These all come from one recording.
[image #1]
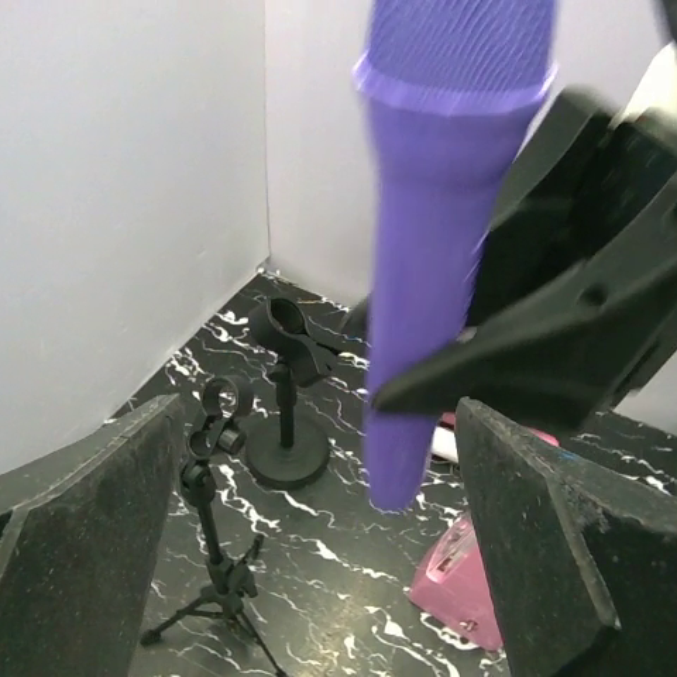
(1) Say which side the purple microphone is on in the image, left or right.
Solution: Right.
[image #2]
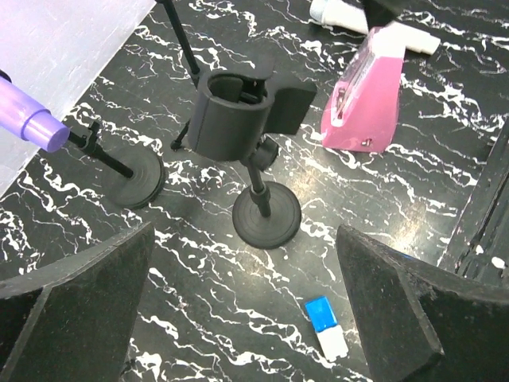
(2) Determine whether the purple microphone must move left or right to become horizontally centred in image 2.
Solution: Right.
